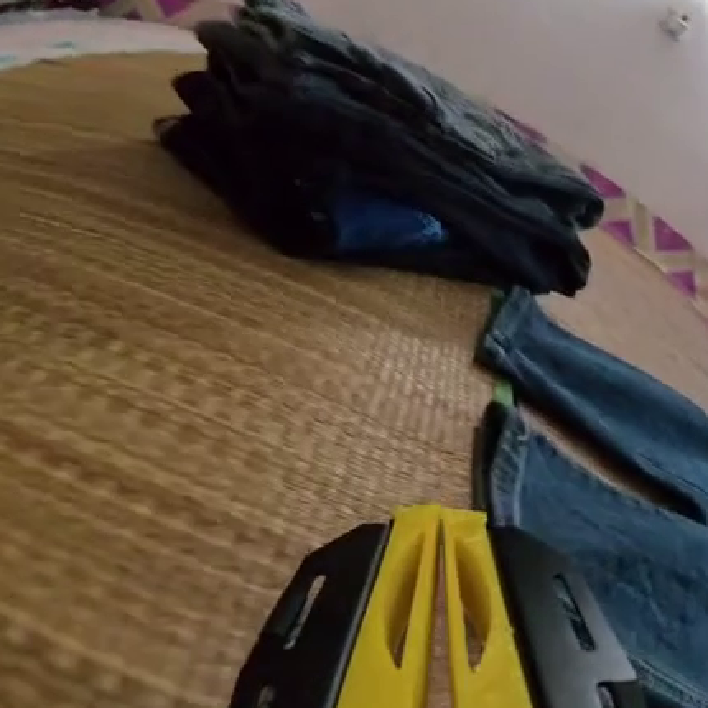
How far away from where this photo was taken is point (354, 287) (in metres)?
0.39

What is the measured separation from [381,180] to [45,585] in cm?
35.6

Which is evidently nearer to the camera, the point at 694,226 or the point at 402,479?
the point at 402,479

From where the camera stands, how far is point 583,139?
183.1 centimetres

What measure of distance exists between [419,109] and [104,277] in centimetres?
25.6

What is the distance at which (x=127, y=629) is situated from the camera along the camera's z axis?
132 mm

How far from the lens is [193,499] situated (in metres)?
0.18

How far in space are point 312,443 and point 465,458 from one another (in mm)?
98

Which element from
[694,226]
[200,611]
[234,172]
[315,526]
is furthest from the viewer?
[694,226]

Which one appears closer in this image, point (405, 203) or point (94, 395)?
point (94, 395)

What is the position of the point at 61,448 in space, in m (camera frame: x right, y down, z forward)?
(-0.125, 0.030, 0.180)

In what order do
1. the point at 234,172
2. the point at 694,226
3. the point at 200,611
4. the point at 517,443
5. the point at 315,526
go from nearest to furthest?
the point at 200,611 < the point at 315,526 < the point at 517,443 < the point at 234,172 < the point at 694,226

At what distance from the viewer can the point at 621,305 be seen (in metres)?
0.88

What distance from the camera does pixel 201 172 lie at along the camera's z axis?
17.62 inches

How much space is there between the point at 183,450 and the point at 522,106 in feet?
6.94

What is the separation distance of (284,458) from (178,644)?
101 mm

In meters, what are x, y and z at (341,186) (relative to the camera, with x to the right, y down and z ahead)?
(-0.013, -0.134, 0.376)

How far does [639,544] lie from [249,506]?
0.842ft

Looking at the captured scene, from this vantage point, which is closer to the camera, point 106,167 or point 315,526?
point 315,526

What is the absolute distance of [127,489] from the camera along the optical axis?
17.6 cm

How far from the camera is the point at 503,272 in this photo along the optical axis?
0.50 m

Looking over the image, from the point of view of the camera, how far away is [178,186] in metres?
0.42

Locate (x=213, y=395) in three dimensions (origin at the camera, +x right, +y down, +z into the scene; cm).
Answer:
(-7.1, 1.8, 23.4)
